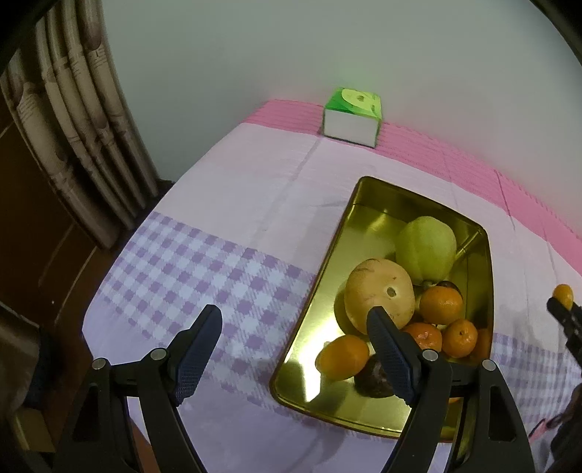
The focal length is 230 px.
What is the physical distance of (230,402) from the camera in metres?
0.151

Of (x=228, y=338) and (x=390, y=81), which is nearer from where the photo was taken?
(x=228, y=338)

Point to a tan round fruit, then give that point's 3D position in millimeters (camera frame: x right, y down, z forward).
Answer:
[379, 294], at (67, 44, 158)

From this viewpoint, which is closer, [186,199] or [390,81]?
[186,199]

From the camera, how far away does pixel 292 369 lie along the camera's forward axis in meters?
0.169

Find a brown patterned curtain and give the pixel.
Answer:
[82,119]

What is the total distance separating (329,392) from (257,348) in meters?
0.074

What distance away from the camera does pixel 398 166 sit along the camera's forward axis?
1.084 feet

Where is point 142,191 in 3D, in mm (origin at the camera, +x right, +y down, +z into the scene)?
(-718, -226, 911)

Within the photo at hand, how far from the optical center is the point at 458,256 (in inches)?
9.11

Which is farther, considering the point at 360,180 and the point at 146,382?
the point at 360,180

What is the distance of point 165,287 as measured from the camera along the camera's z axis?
8.36 inches

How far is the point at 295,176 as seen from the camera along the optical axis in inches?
12.03

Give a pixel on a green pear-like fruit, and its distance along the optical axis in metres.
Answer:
[427, 252], 0.177 metres

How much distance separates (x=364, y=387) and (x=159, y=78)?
87.1cm

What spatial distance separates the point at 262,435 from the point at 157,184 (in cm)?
113.9

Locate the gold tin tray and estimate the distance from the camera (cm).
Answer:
[311,329], 19.0 cm

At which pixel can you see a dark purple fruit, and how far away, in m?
(374, 379), 0.142 m

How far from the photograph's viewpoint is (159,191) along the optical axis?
98.4 cm

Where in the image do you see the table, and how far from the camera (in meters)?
(255, 204), 0.276 meters

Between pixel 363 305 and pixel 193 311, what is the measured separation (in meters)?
0.158

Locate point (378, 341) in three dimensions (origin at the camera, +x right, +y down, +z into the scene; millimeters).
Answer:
(41, 49, 93)

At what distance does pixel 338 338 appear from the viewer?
16.4 cm
